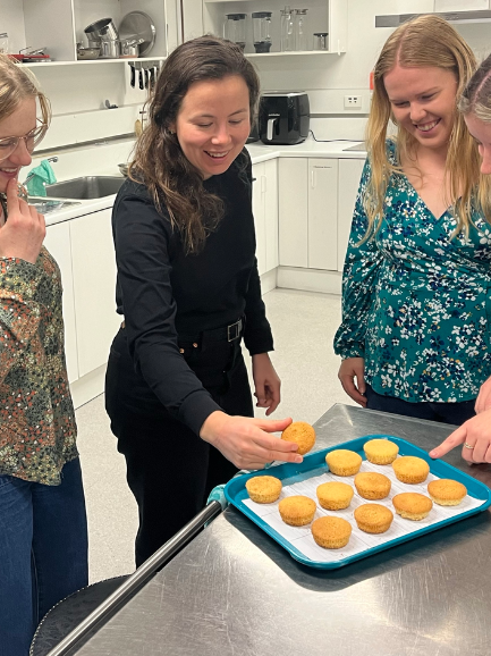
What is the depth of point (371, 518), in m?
1.19
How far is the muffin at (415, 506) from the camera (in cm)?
121.6
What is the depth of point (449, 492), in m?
1.24
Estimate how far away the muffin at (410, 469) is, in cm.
132.3
